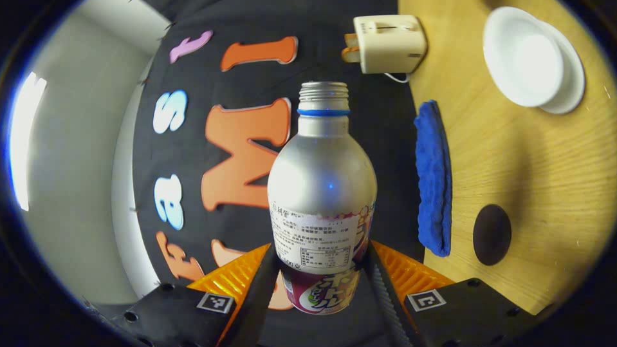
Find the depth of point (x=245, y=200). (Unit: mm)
550 millimetres
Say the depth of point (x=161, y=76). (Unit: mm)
658 millimetres
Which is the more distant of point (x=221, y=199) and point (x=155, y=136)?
point (x=155, y=136)
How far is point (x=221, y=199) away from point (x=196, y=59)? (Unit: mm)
632 millimetres
